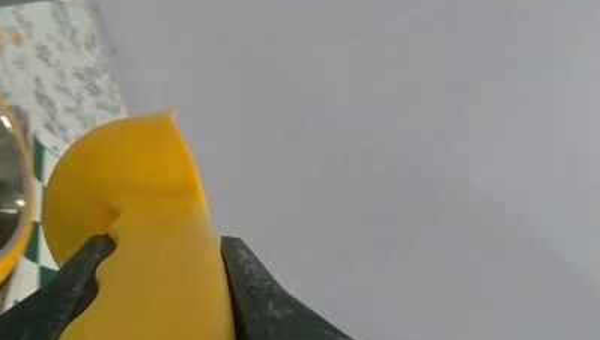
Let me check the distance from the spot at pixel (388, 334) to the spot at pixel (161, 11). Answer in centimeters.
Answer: ~45.4 centimeters.
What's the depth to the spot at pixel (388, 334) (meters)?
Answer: ~0.788 meters.
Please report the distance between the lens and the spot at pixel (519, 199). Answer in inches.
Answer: ~27.9 inches.
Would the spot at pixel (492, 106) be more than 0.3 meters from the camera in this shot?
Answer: Yes.
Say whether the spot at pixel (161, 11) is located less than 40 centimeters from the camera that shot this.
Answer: No.
